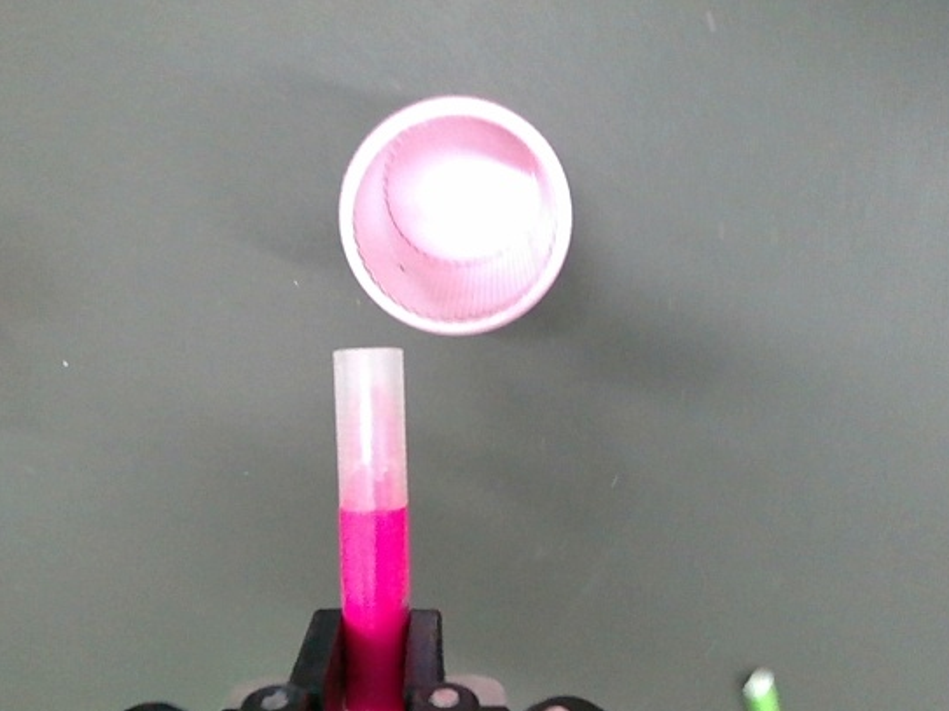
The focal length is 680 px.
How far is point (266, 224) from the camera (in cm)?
36.5
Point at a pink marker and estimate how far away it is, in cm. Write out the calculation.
Location: (367, 372)
Edge pixels: (343, 592), (407, 590)
Size in the image = √((407 - 343)² + (592 - 590)²) = 64 px
Actual size ≈ 1.4 cm
Depth = focal length × actual size / size in the image = 680 × 1.4 / 64 = 14.9 cm
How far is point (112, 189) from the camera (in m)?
0.363
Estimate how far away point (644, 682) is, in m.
0.497
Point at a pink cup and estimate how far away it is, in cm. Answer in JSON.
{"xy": [457, 198], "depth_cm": 34.7}
